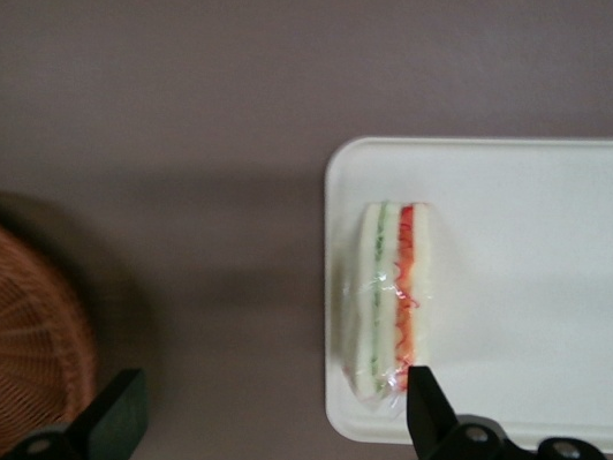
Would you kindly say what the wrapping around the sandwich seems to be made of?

It seems to be made of clear, thin plastic.

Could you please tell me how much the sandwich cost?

Sorry, the photo can't show that.

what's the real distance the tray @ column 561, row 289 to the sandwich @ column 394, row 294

15.3 cm

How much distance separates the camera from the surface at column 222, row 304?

39.5 cm

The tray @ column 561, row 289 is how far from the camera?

34.9 cm

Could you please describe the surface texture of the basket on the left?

It has a woven texture with many thin strands.

